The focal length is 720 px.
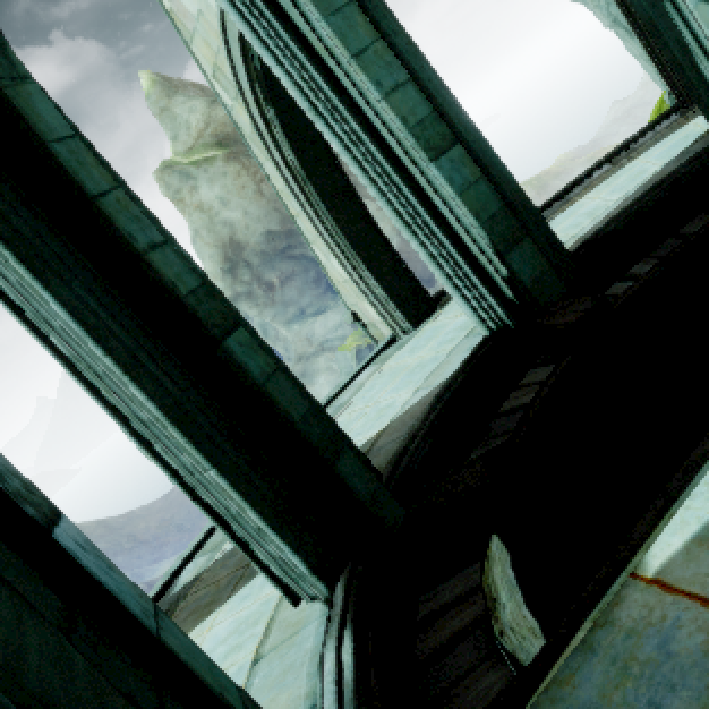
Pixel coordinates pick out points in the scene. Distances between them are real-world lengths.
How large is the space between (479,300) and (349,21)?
120 inches

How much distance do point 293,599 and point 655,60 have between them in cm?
935

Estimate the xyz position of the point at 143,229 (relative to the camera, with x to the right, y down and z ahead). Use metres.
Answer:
(-1.40, -0.88, 5.24)

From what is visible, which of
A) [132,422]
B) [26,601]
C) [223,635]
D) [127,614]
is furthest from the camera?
[223,635]

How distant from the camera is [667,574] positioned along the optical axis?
313 centimetres

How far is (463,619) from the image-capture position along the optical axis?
16.2ft

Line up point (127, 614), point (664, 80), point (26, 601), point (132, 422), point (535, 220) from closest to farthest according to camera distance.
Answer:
point (26, 601) → point (127, 614) → point (132, 422) → point (535, 220) → point (664, 80)

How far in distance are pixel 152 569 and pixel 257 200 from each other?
108 feet

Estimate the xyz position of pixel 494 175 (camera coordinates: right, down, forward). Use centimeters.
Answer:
(152, -192, 745)

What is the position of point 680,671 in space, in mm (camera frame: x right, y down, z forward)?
(1256, 1205, 2686)

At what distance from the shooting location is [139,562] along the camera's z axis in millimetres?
66328

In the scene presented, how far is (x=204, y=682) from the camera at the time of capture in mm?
2165

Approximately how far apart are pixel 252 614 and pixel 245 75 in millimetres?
6022

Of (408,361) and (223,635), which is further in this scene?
(408,361)

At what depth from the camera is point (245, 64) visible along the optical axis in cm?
862

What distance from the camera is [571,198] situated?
10.9 m

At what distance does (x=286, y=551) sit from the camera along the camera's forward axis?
526cm

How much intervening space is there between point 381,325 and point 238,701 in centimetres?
948

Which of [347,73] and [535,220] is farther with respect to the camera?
[535,220]

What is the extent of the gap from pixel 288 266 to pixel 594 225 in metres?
44.6

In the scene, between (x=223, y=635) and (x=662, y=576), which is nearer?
(x=662, y=576)

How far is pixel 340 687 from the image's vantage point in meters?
4.23

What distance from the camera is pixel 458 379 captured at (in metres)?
7.38
